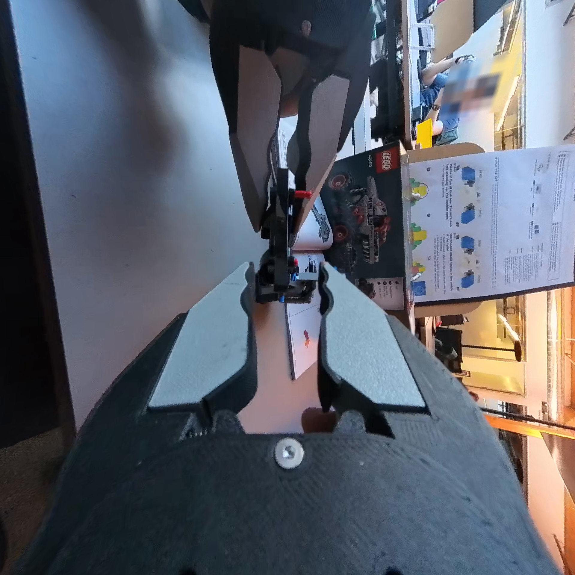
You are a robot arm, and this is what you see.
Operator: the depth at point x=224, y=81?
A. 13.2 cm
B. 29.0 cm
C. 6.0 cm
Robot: A. 13.2 cm
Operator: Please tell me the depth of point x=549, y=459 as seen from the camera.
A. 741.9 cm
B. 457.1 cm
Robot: B. 457.1 cm
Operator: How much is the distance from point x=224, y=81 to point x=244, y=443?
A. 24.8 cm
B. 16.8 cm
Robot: B. 16.8 cm
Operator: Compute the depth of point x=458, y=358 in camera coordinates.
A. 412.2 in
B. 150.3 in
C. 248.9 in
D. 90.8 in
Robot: D. 90.8 in
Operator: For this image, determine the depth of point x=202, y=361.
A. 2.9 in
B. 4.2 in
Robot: A. 2.9 in
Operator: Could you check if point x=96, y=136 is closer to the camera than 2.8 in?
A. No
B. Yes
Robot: A. No
